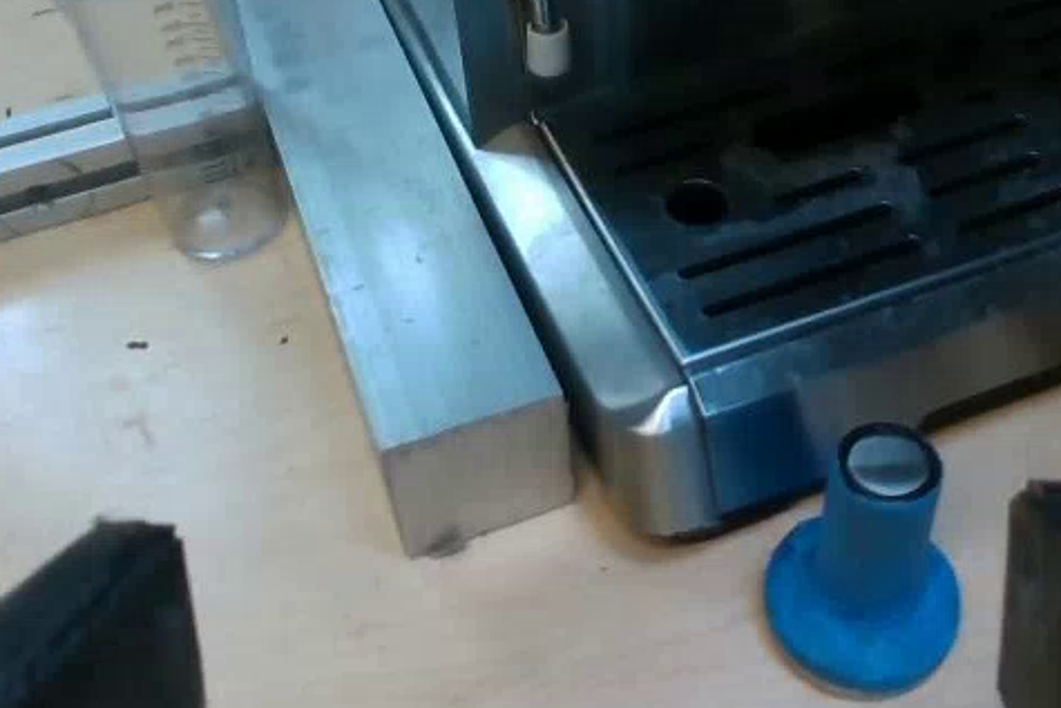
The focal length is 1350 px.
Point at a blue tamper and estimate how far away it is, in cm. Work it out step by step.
Position in the image: (865, 572)
Endpoints: (765, 577), (944, 550)
Apparent span = √((944 − 765)² + (577 − 550)²) = 181 px
Physical span ≈ 4.8 cm
Distance = focal length × physical span ÷ apparent span = 1350 × 4.8 ÷ 181 = 35.8 cm
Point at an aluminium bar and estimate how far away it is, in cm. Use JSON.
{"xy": [369, 226], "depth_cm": 40.6}
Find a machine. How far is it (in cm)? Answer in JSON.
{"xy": [905, 3], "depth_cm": 45.1}
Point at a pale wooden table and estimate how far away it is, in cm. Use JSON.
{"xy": [101, 383], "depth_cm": 43.9}
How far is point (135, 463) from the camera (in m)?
0.42
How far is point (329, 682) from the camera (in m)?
0.36
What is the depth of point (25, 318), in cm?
46.2
